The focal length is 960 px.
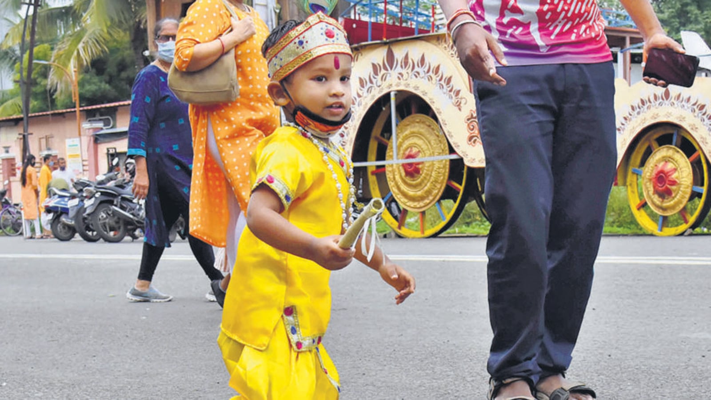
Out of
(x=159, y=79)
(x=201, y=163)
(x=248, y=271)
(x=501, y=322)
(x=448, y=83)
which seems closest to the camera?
(x=248, y=271)

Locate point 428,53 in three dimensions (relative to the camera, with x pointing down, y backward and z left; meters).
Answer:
(-1.79, -11.67, -0.89)

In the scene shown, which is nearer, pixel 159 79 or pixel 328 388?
pixel 328 388

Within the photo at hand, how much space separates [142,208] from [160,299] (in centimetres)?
859

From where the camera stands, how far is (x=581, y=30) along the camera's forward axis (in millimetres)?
2975

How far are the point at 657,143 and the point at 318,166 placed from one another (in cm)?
972

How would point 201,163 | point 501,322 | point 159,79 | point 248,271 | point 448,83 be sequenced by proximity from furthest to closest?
point 448,83 → point 159,79 → point 201,163 → point 501,322 → point 248,271

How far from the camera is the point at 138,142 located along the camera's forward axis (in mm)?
5613

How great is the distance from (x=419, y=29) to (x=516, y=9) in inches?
410

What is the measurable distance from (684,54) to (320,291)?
1.52 metres

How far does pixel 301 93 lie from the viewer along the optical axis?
243 cm

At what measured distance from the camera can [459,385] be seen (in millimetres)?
3453

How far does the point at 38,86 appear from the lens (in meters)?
40.5

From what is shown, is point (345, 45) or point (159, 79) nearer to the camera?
point (345, 45)

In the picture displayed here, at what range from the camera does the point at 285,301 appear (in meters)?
2.38

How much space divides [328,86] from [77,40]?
32059 mm

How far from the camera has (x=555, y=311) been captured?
3002 mm

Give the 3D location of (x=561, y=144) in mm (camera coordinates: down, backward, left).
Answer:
(-171, -2959, -637)

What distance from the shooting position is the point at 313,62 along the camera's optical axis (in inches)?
95.0

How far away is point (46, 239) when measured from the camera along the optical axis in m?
18.1

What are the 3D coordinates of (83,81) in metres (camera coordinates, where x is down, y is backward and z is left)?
(-4.67, -37.50, 10.69)

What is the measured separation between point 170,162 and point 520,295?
11.0ft

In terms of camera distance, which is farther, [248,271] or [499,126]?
[499,126]
